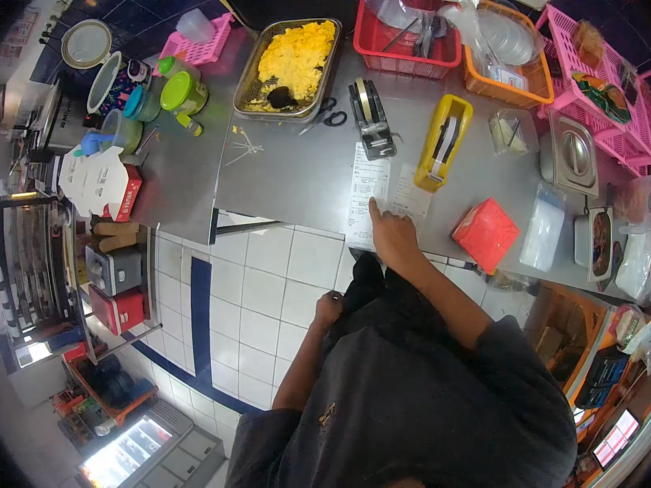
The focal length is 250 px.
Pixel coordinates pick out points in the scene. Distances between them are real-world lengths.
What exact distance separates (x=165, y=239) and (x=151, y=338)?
108.3cm

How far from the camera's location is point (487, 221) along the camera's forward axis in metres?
0.365

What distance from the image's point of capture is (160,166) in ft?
2.103

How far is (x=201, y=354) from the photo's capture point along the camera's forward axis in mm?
1795

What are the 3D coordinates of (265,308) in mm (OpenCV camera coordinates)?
(-388, 414, 1556)

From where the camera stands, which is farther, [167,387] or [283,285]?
[167,387]

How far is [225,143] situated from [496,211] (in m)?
0.635

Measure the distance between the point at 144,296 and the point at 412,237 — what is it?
2.145 meters

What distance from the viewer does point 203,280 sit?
1.653 m

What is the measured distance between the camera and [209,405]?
184.0cm

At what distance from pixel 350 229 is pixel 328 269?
92.4cm

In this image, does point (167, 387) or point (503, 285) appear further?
point (167, 387)

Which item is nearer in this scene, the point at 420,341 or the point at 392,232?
the point at 420,341

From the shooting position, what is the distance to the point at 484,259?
37.8 cm

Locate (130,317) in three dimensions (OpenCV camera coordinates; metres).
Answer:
(-1.612, 0.606, 1.538)

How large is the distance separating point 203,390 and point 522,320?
2.633m

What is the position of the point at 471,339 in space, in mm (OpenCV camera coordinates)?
(232, 154, 332)

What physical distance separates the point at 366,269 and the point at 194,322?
1.491 m

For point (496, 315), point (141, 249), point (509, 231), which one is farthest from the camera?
point (141, 249)

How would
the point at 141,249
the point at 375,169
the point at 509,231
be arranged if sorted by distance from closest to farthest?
the point at 509,231, the point at 375,169, the point at 141,249

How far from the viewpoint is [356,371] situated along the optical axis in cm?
32.9

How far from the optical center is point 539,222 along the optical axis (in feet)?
1.364

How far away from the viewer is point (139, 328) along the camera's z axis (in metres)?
2.012
